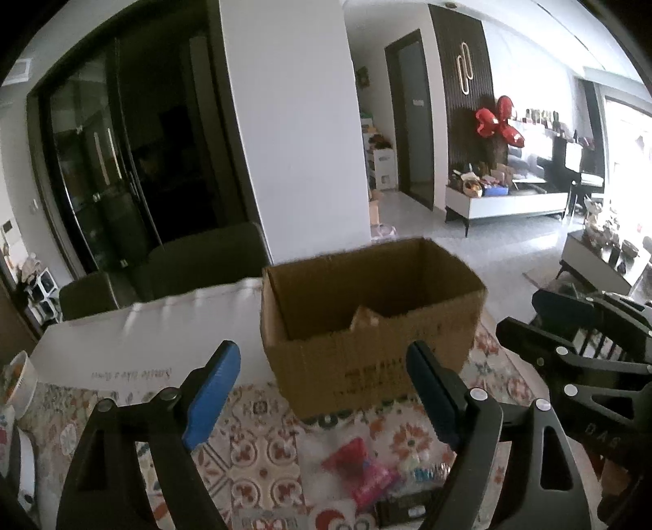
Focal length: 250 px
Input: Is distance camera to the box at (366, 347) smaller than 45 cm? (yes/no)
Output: yes
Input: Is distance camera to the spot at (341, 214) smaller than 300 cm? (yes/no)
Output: yes
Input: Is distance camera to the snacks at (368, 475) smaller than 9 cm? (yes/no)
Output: no
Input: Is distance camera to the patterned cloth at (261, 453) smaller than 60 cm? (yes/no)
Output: yes
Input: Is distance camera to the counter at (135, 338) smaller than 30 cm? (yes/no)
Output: no
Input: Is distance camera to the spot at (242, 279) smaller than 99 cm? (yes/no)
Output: yes
